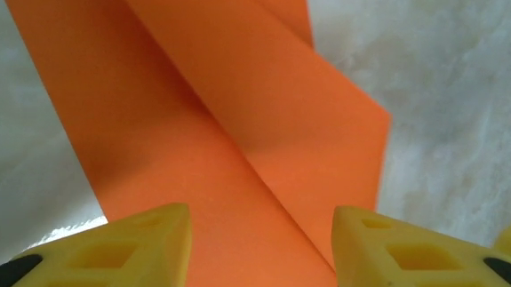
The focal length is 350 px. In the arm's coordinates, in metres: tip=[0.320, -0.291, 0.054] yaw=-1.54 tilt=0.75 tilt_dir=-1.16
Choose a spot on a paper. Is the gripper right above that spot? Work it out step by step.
Paper: pixel (151, 147)
Spot straight below the gripper: (193, 176)
Error right in the picture: about -0.014 m
Error up in the picture: about 0.014 m
Picture right, in the arm's axes = (cos(yaw), sin(yaw)) = (cos(-1.54), sin(-1.54)) = (0.031, -1.000)
Picture up, in the arm's axes = (-sin(yaw), cos(yaw)) = (1.000, 0.031)
Move = error right * picture right + error up * picture up = -0.014 * (0.031, -1.000) + 0.014 * (1.000, 0.031) = (0.014, 0.014) m
New position = tip + move = (0.320, -0.291) + (0.014, 0.014) = (0.334, -0.277) m
Length of the move = sqrt(0.014^2 + 0.014^2) = 0.01980 m
Lined up (within 0.02 m)? 0.01980 < 0.02, so yes
